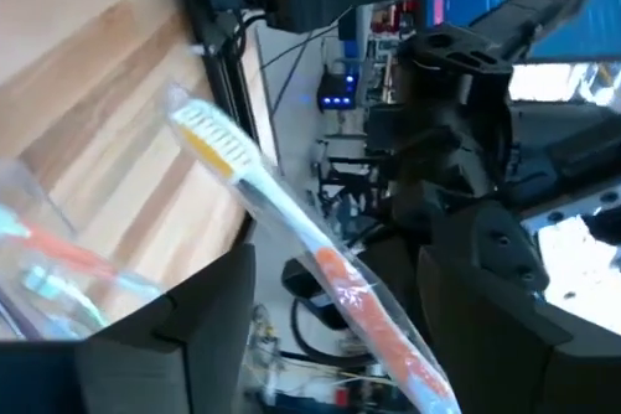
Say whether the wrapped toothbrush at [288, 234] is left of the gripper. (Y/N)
Y
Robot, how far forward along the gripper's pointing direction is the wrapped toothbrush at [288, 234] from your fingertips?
22 millimeters
